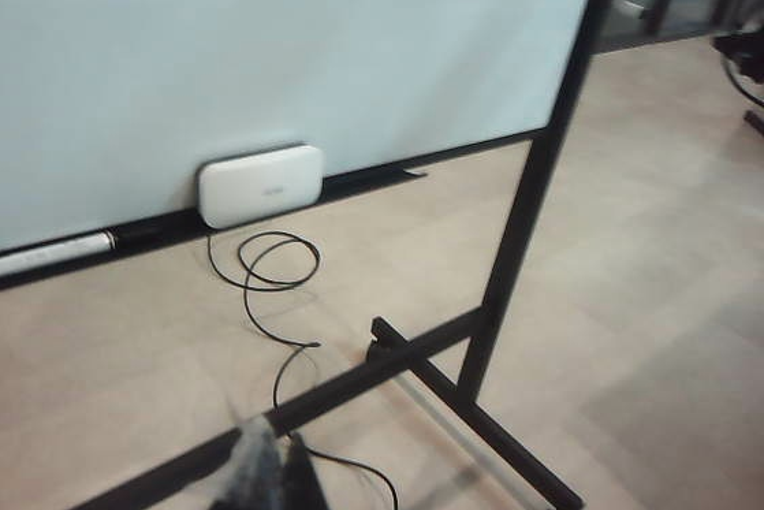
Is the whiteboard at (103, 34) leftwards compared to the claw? Yes
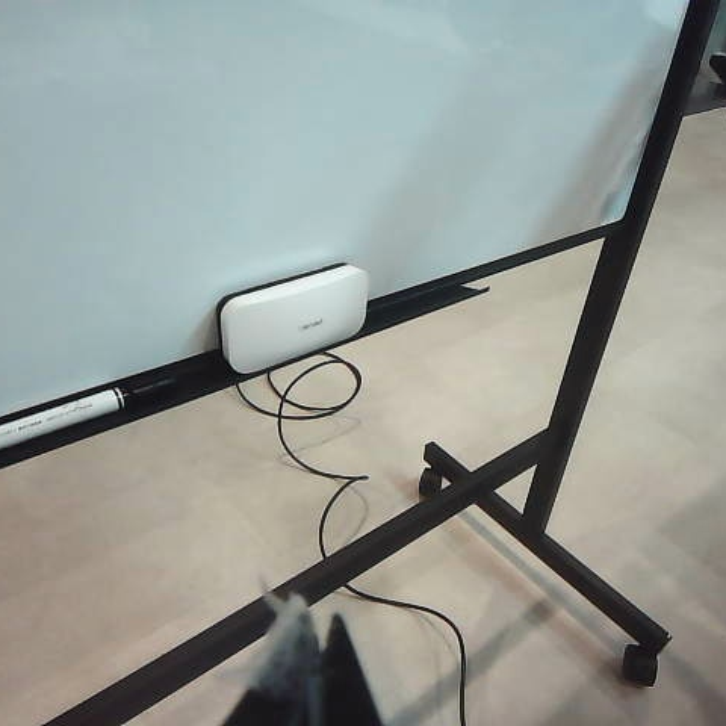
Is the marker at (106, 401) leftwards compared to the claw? Yes
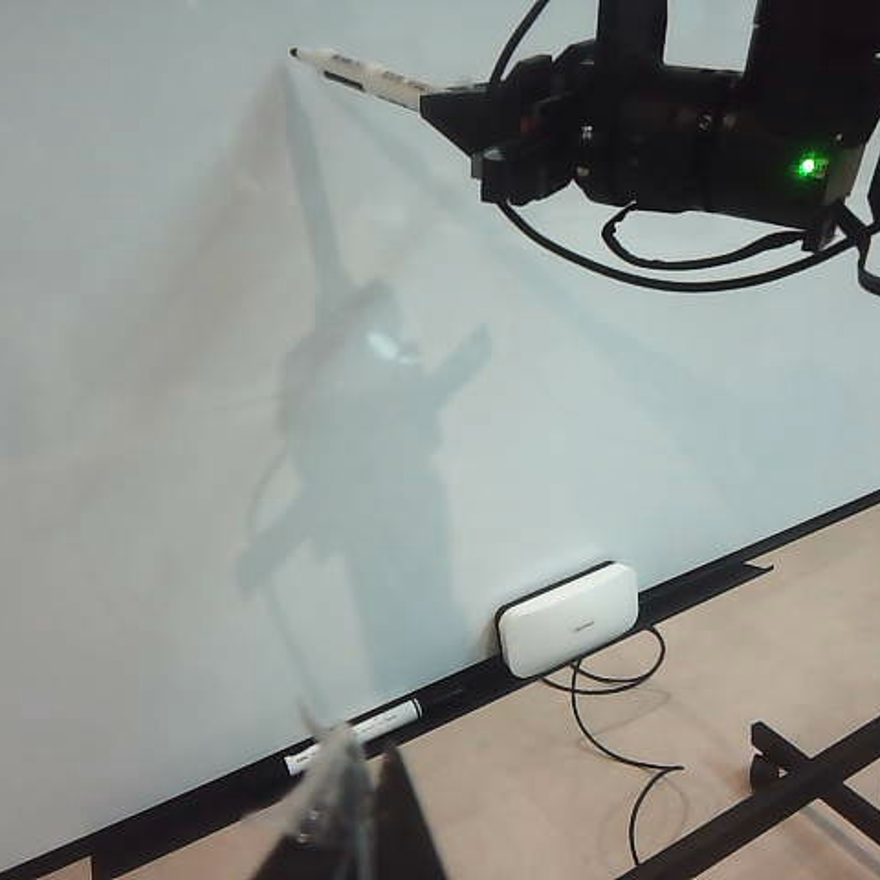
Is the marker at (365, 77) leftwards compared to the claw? Yes
